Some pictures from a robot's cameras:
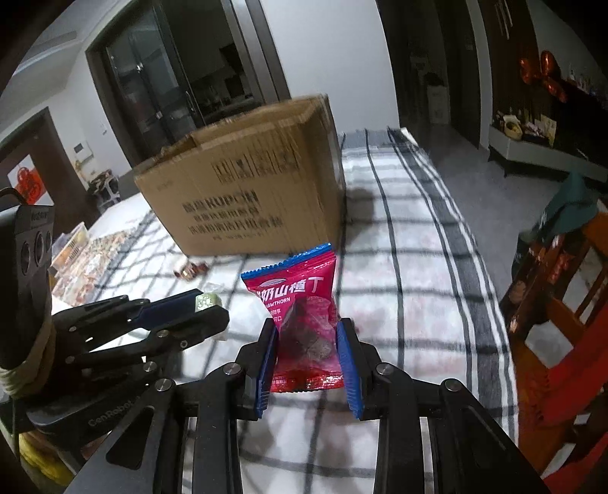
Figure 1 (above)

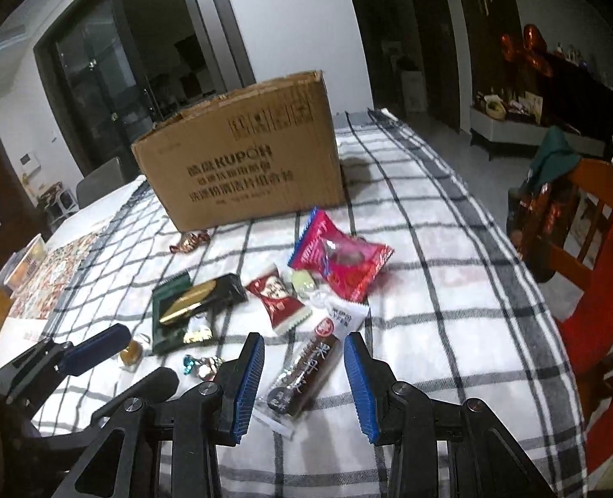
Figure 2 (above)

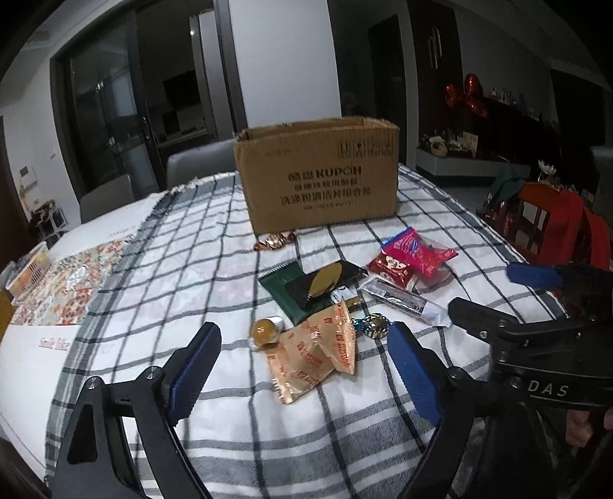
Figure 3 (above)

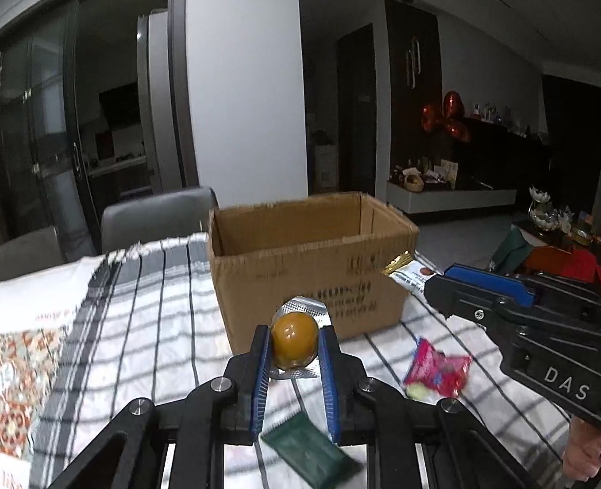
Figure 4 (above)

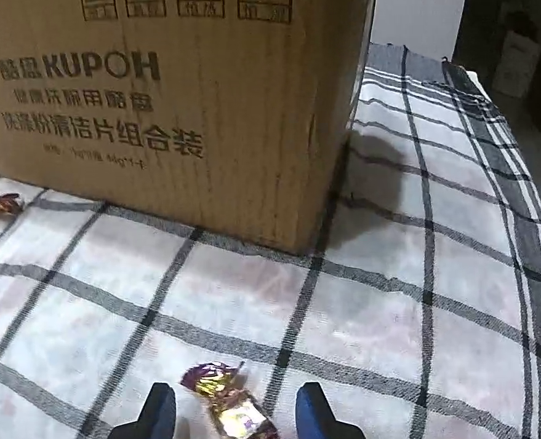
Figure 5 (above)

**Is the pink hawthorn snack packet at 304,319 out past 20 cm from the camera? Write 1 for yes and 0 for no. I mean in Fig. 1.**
0

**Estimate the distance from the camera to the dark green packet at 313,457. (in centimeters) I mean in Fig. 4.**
19.3 cm.

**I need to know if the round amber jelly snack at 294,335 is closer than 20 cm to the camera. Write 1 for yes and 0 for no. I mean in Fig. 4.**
1

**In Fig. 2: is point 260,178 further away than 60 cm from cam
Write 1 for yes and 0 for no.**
0

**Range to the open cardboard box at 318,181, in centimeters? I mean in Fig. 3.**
31.5 cm, roughly.

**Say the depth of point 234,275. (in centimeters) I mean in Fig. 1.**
Approximately 27.7 cm.

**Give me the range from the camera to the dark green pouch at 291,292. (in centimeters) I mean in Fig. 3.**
I'd estimate 24.2 cm.

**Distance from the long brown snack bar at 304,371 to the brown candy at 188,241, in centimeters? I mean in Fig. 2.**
Around 22.7 cm, point to point.

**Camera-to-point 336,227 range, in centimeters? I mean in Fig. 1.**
25.8 cm or so.

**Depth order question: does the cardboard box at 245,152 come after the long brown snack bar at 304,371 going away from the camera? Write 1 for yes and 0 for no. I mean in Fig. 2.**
1

